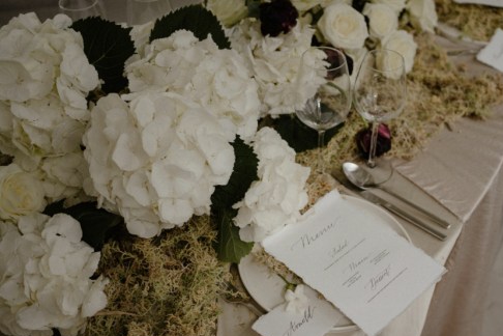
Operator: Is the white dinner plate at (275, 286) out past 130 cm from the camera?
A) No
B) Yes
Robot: A
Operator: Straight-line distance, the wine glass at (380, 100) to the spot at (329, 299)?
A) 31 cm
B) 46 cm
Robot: A
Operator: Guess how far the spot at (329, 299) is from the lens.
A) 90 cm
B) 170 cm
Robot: A
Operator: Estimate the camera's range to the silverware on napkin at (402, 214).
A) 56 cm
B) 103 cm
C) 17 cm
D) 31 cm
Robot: B
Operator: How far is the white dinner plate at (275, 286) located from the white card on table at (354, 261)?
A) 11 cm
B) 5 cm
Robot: A
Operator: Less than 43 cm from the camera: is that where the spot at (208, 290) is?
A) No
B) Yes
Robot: A
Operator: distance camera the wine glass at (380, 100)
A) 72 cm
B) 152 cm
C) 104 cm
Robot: C
